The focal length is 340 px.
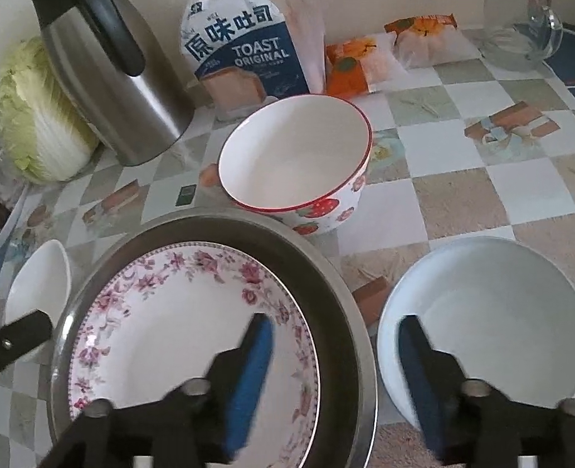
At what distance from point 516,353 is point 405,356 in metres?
0.117

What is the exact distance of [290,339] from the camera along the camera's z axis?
18.4 cm

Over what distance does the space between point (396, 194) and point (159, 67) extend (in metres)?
0.301

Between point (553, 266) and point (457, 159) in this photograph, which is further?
point (457, 159)

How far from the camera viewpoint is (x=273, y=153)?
289mm

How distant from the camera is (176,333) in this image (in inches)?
8.82

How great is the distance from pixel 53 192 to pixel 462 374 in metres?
0.568

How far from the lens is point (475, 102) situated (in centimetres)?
29.1

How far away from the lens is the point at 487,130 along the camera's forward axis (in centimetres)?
26.8

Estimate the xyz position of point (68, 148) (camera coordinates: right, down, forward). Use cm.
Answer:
(-30.1, -11.3, 38.6)

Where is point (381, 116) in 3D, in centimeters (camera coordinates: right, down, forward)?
(9.1, -11.5, 31.3)

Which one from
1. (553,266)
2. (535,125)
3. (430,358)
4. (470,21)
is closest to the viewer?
(430,358)

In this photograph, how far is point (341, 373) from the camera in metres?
0.154

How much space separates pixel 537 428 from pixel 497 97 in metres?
0.340

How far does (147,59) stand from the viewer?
32.6 cm

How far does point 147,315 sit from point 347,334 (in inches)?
5.87

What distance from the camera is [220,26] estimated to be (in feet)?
0.891

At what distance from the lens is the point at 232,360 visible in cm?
9.2

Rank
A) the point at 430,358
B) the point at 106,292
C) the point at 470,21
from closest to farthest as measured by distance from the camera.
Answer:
the point at 430,358
the point at 106,292
the point at 470,21

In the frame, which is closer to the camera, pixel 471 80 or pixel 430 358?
pixel 430 358

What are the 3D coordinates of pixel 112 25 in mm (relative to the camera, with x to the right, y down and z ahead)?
(-163, -181, 235)

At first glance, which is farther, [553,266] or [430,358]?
[553,266]

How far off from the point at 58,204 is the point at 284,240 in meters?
0.407
